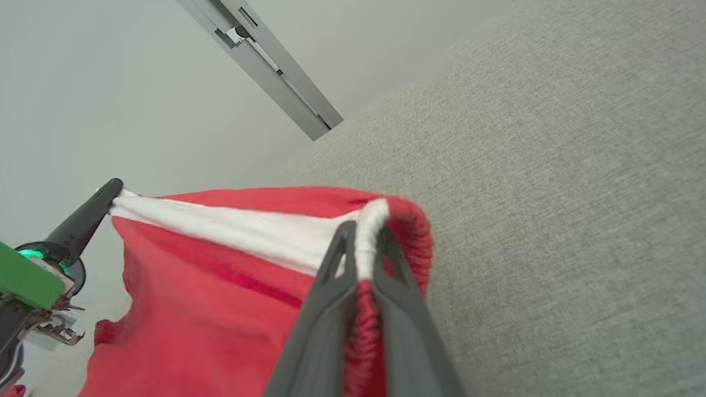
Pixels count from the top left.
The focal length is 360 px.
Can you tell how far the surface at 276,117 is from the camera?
0.685 m

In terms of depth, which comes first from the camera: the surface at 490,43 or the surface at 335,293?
The surface at 335,293

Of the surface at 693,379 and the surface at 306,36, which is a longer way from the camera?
The surface at 306,36

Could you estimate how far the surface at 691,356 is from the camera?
0.093 m

